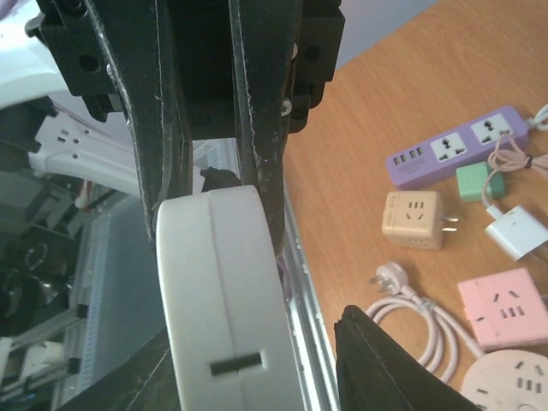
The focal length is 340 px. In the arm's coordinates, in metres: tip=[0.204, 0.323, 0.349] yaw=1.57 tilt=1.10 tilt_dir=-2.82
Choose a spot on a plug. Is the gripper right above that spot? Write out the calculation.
Plug: at (413, 217)
Where the gripper would land: (450, 385)
Gap right in the image ≈ 0.010 m, after correcting for the viewing angle (in raw pixels, the point is left of the landing spot)
Gap up in the image ≈ 0.164 m
Image right, in the arm's axes = (cos(yaw), sin(yaw)) = (cos(1.57), sin(1.57)) = (0.001, 1.000)
Image up, in the arm's axes = (-sin(yaw), cos(yaw)) = (-1.000, 0.001)
Move = gap right · image right + gap up · image up = 0.010 · (0.001, 1.000) + 0.164 · (-1.000, 0.001) = (-0.164, 0.010) m
Target = tip + move = (0.204, 0.323) + (-0.164, 0.010) = (0.040, 0.333) m
Length of the move = √((-0.164)² + 0.010²) = 0.164 m
Lined up (within 0.02 m)? 0.164 ≥ 0.02, so no
